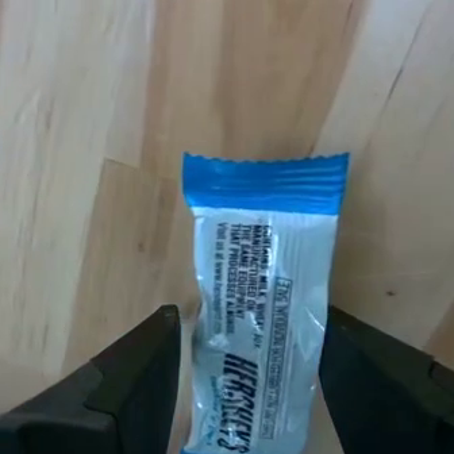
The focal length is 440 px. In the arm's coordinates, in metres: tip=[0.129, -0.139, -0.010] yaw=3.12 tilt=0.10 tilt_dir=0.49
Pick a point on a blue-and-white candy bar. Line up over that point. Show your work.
Blue-and-white candy bar: at (262, 324)
Going straight down, the gripper lands at: (249, 323)
Gap right in the picture ≈ 0.003 m
Gap up in the picture ≈ 0.008 m
Picture right, in the arm's axes = (cos(yaw), sin(yaw)) = (cos(3.12), sin(3.12)) = (-1.000, 0.022)
Picture up, in the arm's axes = (-sin(yaw), cos(yaw)) = (-0.022, -1.000)
Move = gap right × picture right + gap up × picture up = 0.003 × (-1.000, 0.022) + 0.008 × (-0.022, -1.000) = (-0.003, -0.008) m
Goal = tip + move = (0.129, -0.139) + (-0.003, -0.008) = (0.126, -0.147) m
Distance to move = √((-0.003)² + (-0.008)²) = 0.009 m
Lined up to begin with (within 0.02 m)? 0.009 < 0.02, so yes
